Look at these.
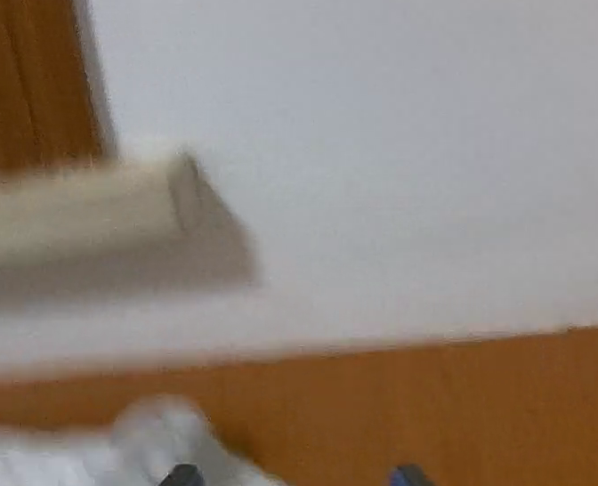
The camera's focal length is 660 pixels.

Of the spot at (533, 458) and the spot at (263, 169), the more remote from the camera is the spot at (263, 169).
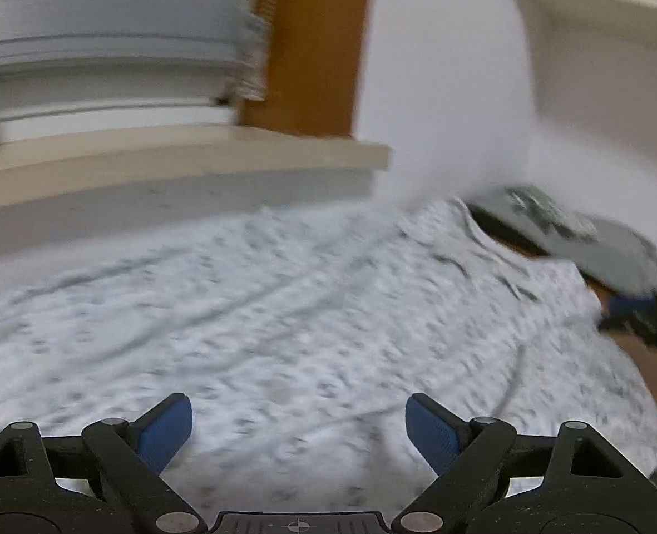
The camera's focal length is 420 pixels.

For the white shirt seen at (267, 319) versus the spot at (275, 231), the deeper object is the spot at (275, 231).
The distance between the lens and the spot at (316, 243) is 365 mm.
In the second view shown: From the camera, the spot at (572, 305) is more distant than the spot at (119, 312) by 117 mm.
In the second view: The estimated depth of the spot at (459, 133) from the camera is 586 mm.
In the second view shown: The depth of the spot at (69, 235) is 288 mm.
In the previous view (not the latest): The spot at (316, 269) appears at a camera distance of 324 mm.
